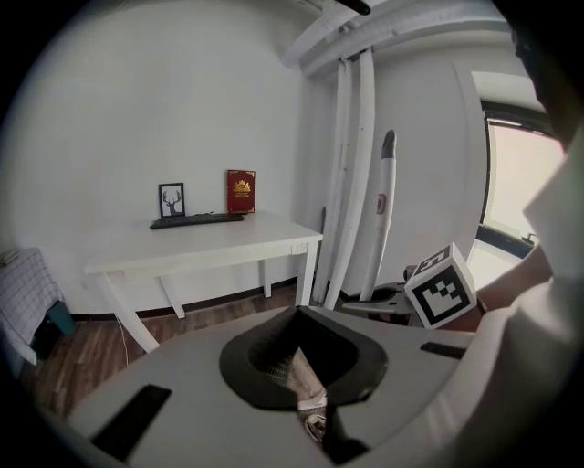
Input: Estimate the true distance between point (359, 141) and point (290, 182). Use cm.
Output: approximately 55.9 cm
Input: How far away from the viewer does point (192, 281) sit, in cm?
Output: approximately 82.3 cm
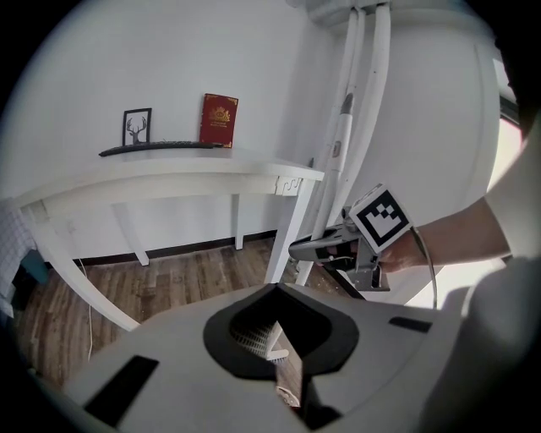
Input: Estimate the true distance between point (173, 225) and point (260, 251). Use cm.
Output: approximately 68.8 cm
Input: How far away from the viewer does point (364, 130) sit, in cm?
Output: approximately 44.1 cm
